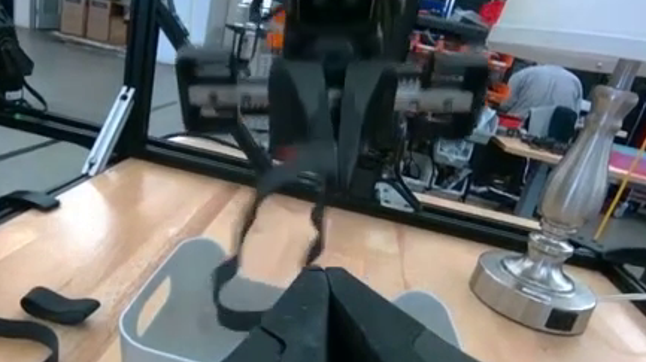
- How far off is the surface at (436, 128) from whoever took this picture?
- around 0.311 meters
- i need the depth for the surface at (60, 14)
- around 4.840 meters
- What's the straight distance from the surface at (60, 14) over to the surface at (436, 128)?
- around 5.602 meters
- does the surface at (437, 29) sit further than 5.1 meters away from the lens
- nope
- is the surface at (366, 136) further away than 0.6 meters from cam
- nope
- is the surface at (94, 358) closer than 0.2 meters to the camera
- nope
